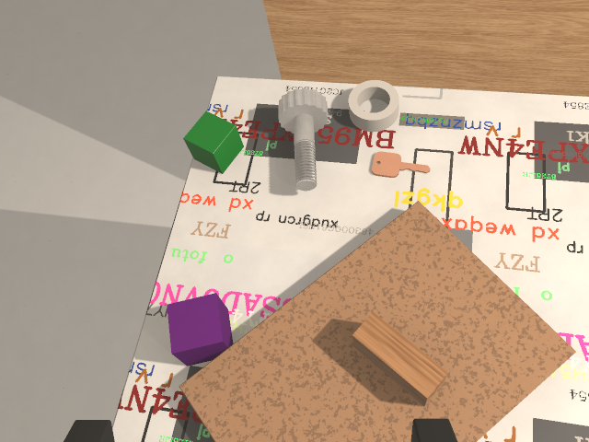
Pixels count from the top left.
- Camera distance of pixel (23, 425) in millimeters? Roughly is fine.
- Pixel (23, 425) is at a depth of 1413 mm.
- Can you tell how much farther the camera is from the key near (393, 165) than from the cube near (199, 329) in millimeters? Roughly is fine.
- The key near (393, 165) sits deeper in the scene than the cube near (199, 329), by 88 mm.
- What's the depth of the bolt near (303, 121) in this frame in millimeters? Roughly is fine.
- The distance between the lens and the bolt near (303, 121) is 558 mm.
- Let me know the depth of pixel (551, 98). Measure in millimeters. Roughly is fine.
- Relative to the camera, pixel (551, 98) sits at a depth of 571 mm.
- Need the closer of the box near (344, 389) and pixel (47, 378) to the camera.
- Measured from the camera, the closer of the box near (344, 389) and pixel (47, 378) is the box near (344, 389).
